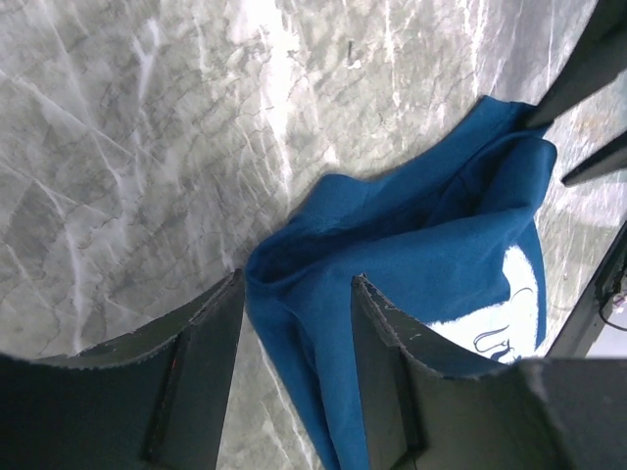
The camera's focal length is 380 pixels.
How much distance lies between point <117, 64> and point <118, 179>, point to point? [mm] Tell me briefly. distance from point <117, 64> to point <118, 179> is roughly 38 mm
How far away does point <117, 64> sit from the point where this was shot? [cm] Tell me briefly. Point <117, 64> sits 12.5 cm from the camera.
